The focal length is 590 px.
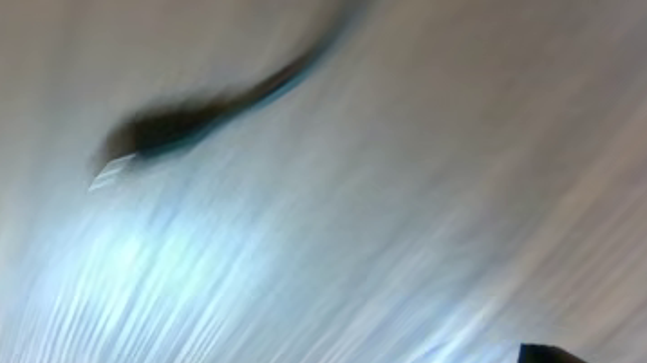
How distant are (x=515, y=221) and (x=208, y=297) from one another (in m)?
0.121

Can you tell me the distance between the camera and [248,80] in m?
0.191

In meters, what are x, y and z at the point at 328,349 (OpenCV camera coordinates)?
(0.001, 0.068, 0.243)

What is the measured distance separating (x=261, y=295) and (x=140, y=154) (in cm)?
7.4

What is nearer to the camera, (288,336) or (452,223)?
(452,223)

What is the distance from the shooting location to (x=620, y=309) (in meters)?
0.213

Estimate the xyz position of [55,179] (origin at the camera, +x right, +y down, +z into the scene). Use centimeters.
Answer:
(-10.7, 0.0, 22.3)

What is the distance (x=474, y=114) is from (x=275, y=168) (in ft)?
0.221

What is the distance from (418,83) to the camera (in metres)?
0.184

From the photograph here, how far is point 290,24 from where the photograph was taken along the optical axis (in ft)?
0.589

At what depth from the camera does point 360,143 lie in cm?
19.6

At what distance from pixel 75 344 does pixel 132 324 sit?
3.8 centimetres

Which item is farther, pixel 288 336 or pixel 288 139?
pixel 288 336

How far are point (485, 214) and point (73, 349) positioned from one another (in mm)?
198

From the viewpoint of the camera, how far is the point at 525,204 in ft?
0.652

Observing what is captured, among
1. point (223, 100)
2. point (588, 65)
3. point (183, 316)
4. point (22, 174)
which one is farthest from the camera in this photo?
point (183, 316)

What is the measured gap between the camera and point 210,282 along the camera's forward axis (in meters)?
0.235

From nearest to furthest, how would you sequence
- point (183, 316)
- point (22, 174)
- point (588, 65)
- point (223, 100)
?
point (588, 65)
point (223, 100)
point (22, 174)
point (183, 316)

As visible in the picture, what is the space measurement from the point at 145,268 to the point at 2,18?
111 millimetres

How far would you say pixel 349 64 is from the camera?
183 mm

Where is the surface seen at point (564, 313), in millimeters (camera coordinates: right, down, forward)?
(82, 45, 217)

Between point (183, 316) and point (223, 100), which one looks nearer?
point (223, 100)

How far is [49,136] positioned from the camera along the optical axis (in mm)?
213
